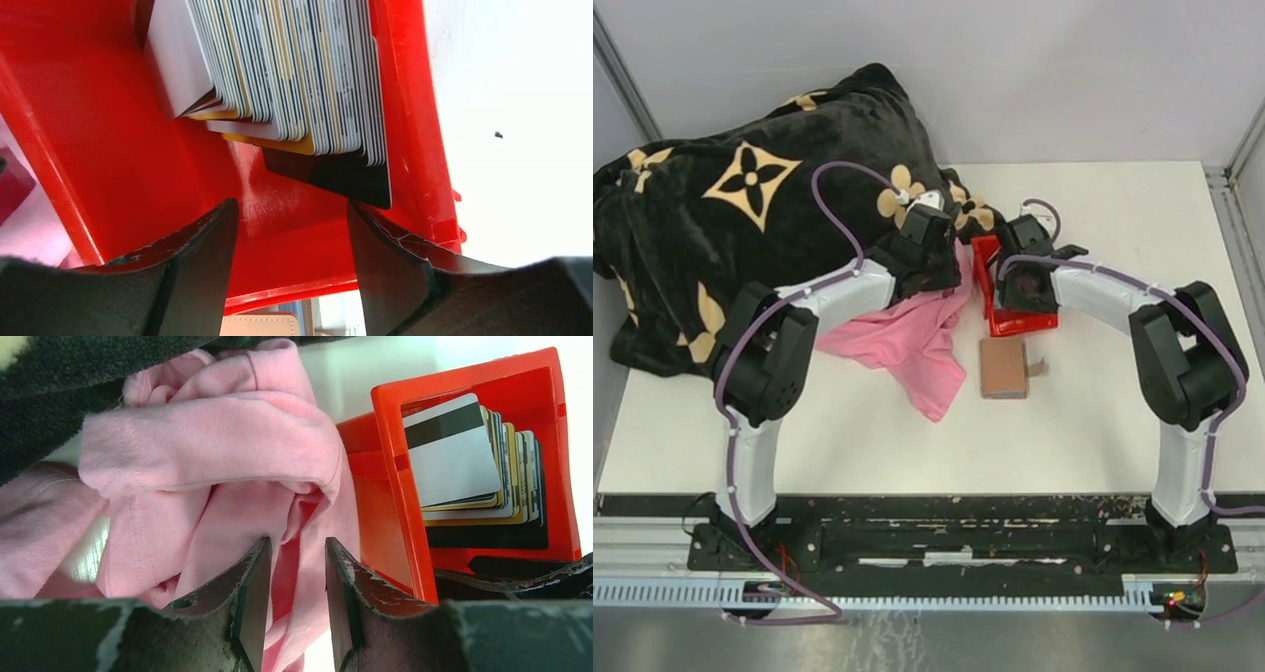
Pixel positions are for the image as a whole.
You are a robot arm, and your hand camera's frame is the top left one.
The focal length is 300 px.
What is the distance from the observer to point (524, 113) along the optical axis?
152 mm

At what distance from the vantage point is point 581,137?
0.507ft

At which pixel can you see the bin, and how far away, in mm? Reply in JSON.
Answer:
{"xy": [105, 139], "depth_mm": 116}

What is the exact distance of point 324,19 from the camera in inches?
3.13

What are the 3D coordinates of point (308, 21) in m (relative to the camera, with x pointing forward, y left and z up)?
(0.080, -0.004, 0.039)

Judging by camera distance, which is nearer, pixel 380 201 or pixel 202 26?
pixel 202 26

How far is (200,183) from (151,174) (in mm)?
31

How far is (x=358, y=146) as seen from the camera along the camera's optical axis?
9.2 cm

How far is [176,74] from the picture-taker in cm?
11.0

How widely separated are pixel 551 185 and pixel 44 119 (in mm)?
232

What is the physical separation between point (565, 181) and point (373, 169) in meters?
0.14

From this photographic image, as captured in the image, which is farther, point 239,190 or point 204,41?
point 239,190

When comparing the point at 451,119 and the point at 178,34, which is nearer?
the point at 178,34

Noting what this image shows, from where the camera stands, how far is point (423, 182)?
0.09 metres

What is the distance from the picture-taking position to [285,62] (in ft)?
0.27

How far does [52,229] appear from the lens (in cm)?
12.9

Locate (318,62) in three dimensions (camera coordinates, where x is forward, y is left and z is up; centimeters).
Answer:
(8.3, -0.7, 2.9)

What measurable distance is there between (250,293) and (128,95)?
10.3 centimetres
